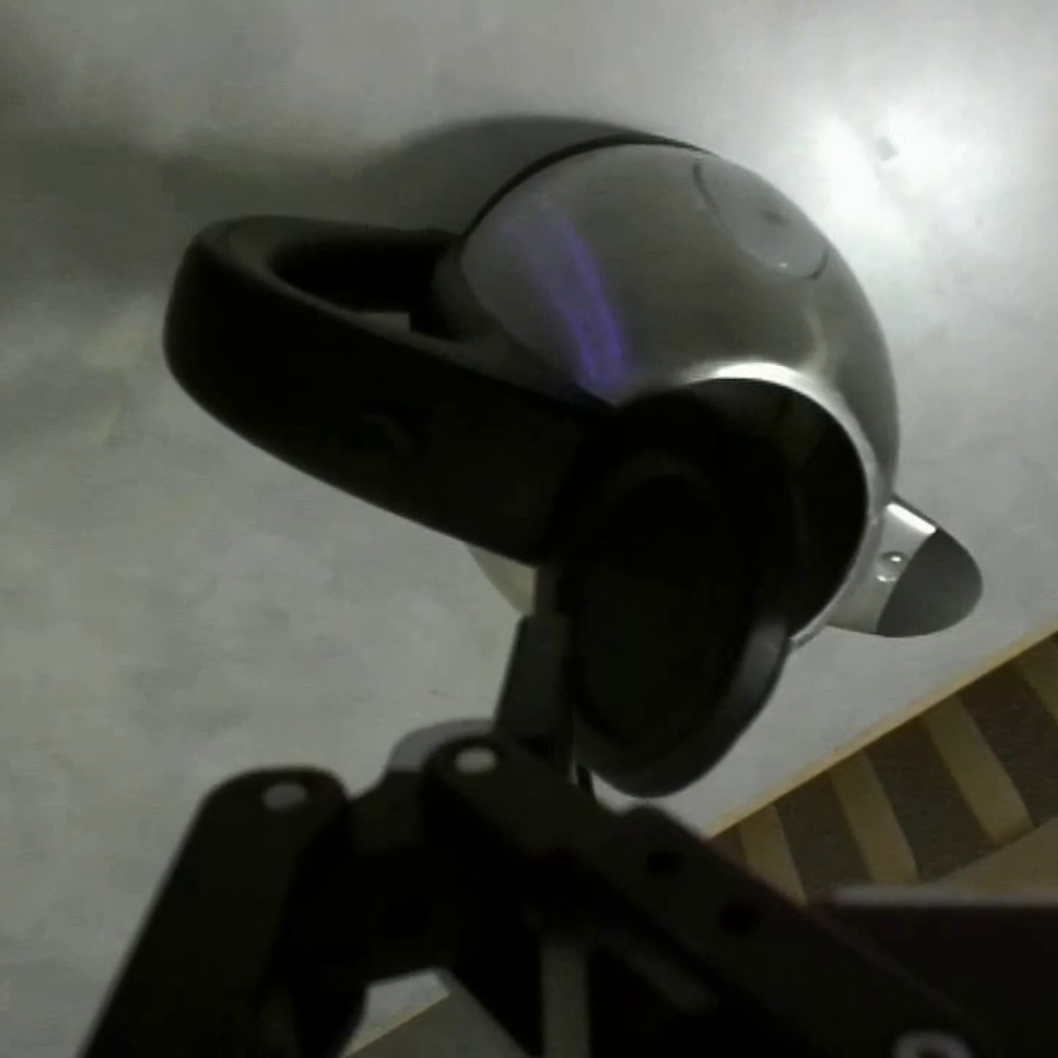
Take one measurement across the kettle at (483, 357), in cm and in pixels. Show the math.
Actual size ≈ 18.2 cm
Edges: (167, 314), (897, 414)
Size in pixels = sqrt((897 - 167)^2 + (414 - 314)^2) = 737 px
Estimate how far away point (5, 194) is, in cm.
41.0
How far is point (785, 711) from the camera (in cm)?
55.3
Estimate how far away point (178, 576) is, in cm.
48.2
